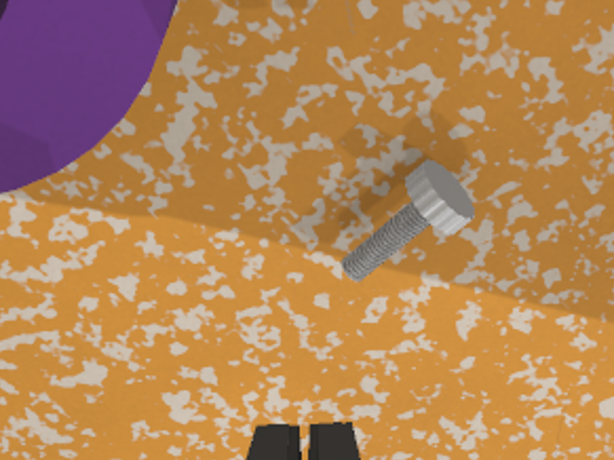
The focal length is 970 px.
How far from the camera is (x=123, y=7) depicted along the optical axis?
0.094m

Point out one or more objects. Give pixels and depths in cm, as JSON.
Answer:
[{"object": "bolt", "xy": [427, 207], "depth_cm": 11.9}]

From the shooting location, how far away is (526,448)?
157 mm

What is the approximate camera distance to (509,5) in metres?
0.112

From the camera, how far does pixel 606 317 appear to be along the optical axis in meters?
0.140

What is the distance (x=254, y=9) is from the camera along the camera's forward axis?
0.373 feet
